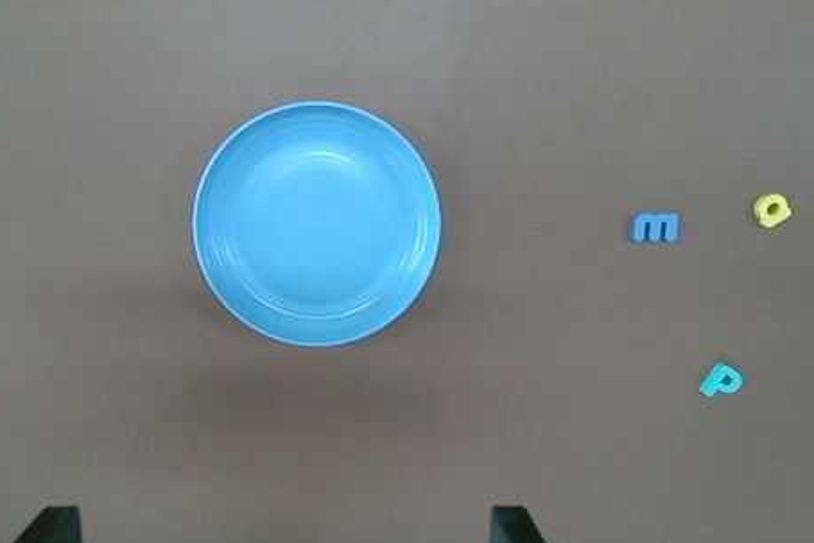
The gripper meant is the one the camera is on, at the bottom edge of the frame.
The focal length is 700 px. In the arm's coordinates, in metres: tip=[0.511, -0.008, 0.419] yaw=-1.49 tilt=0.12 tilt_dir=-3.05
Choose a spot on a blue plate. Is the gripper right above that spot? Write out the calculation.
Blue plate: at (316, 201)
Where the gripper would land: (318, 227)
Offset right in the picture: about -0.001 m
Offset up in the picture: about 0.022 m
Picture right, in the arm's axes = (cos(yaw), sin(yaw)) = (cos(-1.49), sin(-1.49)) = (0.081, -0.997)
Picture up, in the arm's axes = (-sin(yaw), cos(yaw)) = (0.997, 0.081)
Move = offset right * picture right + offset up * picture up = -0.001 * (0.081, -0.997) + 0.022 * (0.997, 0.081) = (0.022, 0.003) m
New position = tip + move = (0.511, -0.008) + (0.022, 0.003) = (0.533, -0.005) m
Length of the move = sqrt(0.022^2 + 0.003^2) = 0.022 m
Lined up (within 0.02 m)? 0.022 >= 0.02, so no
